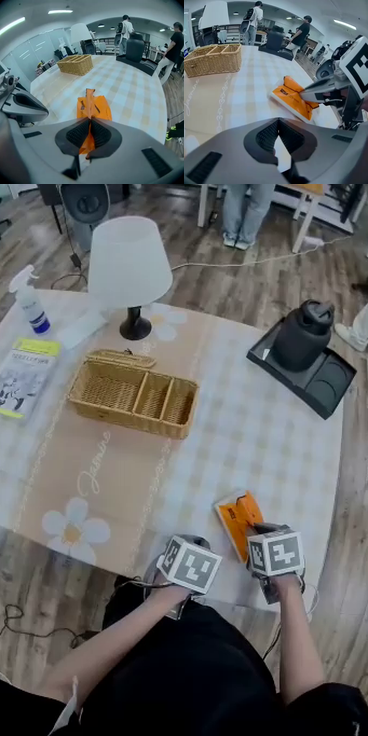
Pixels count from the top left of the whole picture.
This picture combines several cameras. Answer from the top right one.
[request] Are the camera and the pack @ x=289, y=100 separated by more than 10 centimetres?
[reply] Yes
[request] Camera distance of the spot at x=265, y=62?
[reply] 33.8 centimetres
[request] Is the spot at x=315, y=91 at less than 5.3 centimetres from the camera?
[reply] No
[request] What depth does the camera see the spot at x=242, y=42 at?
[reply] 220.7 centimetres
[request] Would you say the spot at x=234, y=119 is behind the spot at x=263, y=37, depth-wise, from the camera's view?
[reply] No
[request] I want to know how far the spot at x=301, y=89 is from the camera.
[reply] 16.6 centimetres
